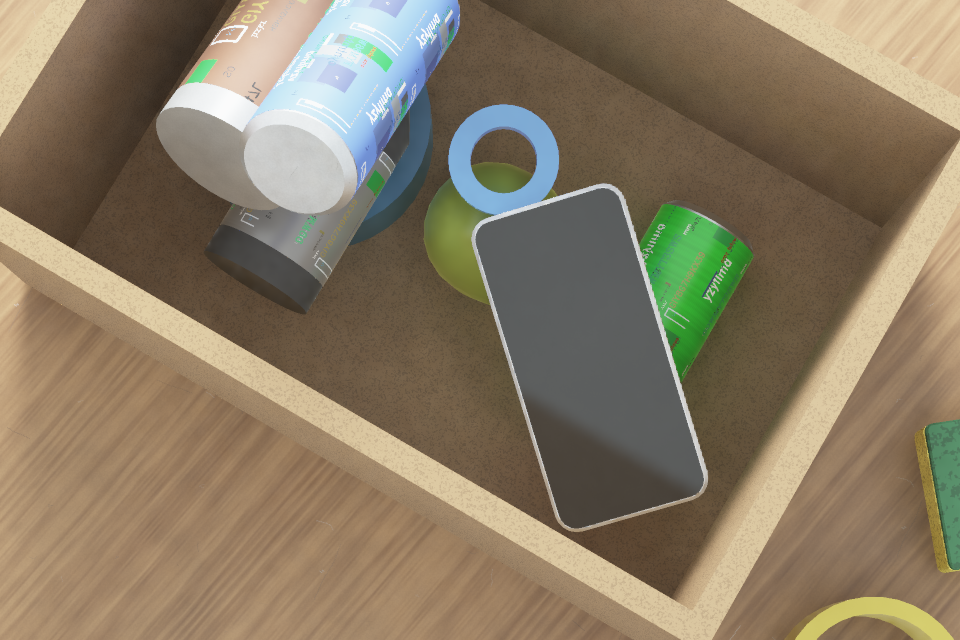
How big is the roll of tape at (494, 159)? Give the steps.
Actual size ≈ 5.2 cm
Edge pixels: (450, 173), (555, 141)
Apparent size = √((555 - 450)² + (173 - 141)²) = 110 px
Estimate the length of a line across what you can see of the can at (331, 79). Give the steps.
Actual size ≈ 5.2 cm
Edge pixels: (295, 56), (399, 122)
Apparent size = √((399 - 295)² + (122 - 56)²) = 123 px
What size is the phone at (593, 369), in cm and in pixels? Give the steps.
Actual size ≈ 15.6 cm
Edge pixels: (542, 201), (637, 514)
Apparent size = √((637 - 542)² + (514 - 201)²) = 327 px
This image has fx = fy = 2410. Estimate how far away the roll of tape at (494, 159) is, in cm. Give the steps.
Depth = focal length × actual size / apparent size = 2410 × 5.2 / 110 = 113.9 cm
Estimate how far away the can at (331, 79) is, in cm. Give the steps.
Depth = focal length × actual size / apparent size = 2410 × 5.2 / 123 = 101.9 cm
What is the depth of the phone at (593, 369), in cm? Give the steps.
Depth = focal length × actual size / apparent size = 2410 × 15.6 / 327 = 115.0 cm
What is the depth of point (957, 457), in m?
1.192
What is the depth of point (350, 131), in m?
0.989
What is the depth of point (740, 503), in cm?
109.4
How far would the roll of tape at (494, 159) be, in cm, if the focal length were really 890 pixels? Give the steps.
Depth = focal length × actual size / apparent size = 890 × 5.2 / 110 = 42.1 cm
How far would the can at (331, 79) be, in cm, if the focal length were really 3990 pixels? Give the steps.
Depth = focal length × actual size / apparent size = 3990 × 5.2 / 123 = 168.7 cm
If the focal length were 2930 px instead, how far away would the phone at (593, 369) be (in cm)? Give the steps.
Depth = focal length × actual size / apparent size = 2930 × 15.6 / 327 = 139.8 cm
